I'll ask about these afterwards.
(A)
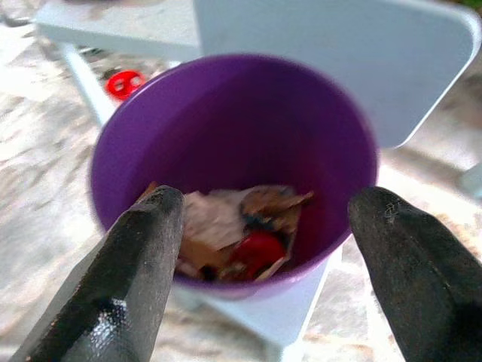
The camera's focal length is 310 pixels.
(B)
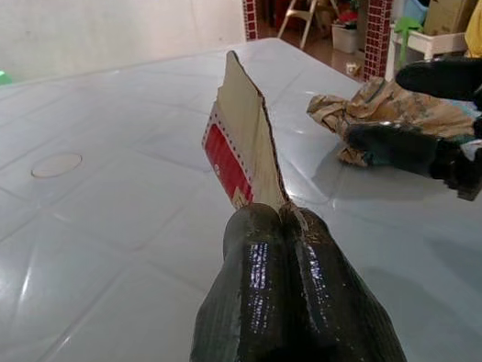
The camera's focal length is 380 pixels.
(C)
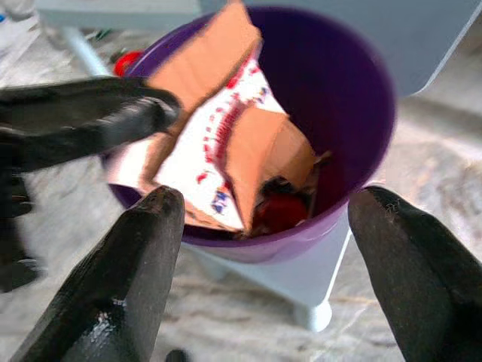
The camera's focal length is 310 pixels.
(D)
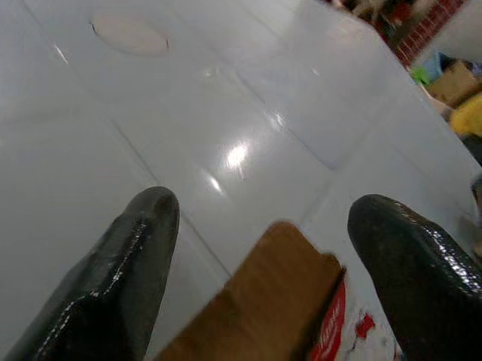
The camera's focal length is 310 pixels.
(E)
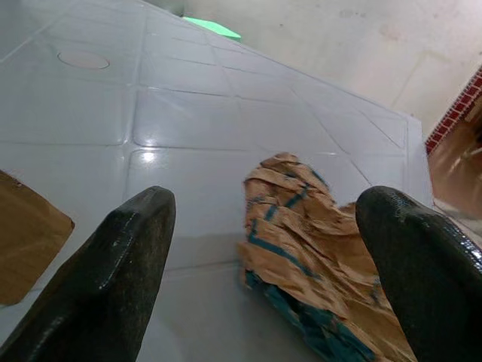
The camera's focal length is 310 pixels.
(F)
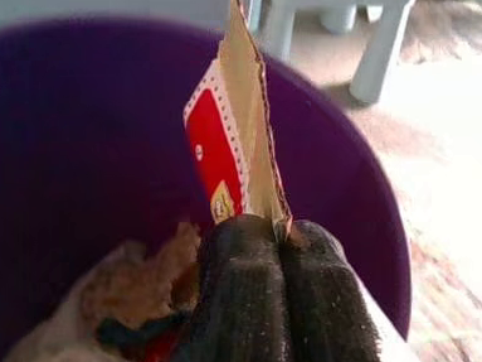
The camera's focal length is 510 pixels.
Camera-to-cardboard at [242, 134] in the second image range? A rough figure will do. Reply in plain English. Approximately 158 millimetres.
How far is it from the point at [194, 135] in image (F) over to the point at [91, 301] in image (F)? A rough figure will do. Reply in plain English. Roughly 301 millimetres in a straight line.
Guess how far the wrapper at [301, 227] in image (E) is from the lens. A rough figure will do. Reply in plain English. Close to 143 millimetres.
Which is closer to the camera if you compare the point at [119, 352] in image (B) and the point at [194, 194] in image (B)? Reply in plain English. Pretty sure it's the point at [119, 352] in image (B).
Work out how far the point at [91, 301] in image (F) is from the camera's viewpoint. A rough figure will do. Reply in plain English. The point at [91, 301] in image (F) sits about 422 millimetres away.
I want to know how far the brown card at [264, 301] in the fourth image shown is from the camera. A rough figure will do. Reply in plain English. About 113 millimetres from the camera.
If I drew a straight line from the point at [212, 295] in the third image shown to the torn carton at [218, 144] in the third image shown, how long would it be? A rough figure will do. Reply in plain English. ~607 millimetres
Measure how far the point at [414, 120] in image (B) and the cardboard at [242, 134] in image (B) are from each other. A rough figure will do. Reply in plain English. Best guess: 215 millimetres.
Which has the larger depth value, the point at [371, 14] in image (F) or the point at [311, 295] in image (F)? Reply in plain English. The point at [371, 14] in image (F) lies farther out.
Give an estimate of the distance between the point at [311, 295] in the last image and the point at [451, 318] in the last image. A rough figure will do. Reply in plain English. About 919 millimetres.
